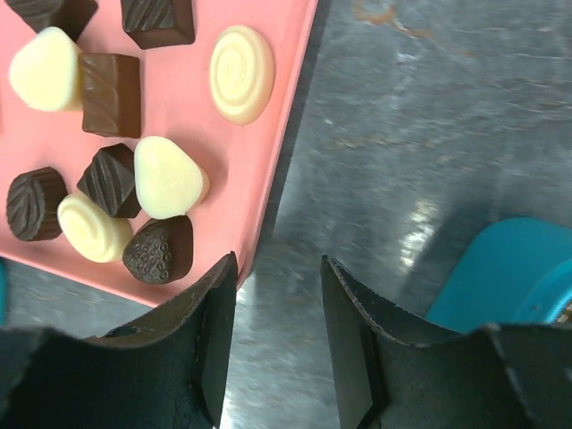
[INFO] depth to the point at (548, 86): 13 centimetres.
[INFO] measured depth of the point at (494, 222): 14 centimetres.
[INFO] the point at (494, 222) → the point at (228, 307) length: 11 centimetres.
[INFO] camera range to the point at (436, 269): 15 centimetres.
[INFO] the point at (228, 307) range from camera: 12 centimetres.
[INFO] camera-to-point at (548, 147) distance: 14 centimetres.
[INFO] distance from camera to the point at (534, 206): 14 centimetres.
